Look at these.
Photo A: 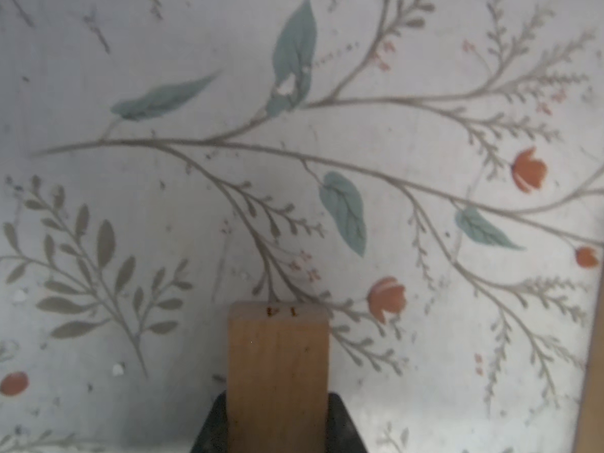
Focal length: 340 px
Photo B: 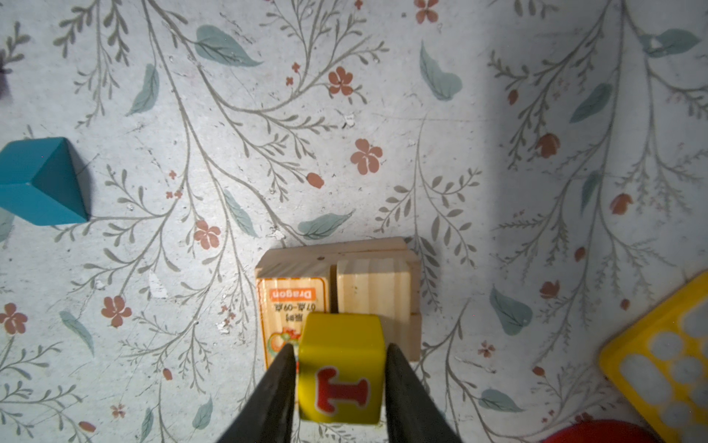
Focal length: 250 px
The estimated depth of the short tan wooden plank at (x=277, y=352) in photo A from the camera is 8.2 centimeters.
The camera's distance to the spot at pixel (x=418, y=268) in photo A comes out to 10.2 centimeters.
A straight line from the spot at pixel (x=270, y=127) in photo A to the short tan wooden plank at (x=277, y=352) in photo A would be 5.3 centimeters long.
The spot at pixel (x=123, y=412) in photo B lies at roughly 16.3 centimeters from the camera.
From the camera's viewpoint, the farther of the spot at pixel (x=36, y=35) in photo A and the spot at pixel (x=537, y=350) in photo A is the spot at pixel (x=537, y=350) in photo A.
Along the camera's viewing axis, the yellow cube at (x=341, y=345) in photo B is 8.3 centimeters out.
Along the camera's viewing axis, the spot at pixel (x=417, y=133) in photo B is 12.7 centimeters out.
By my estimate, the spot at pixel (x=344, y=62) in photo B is 12.0 centimeters from the camera.
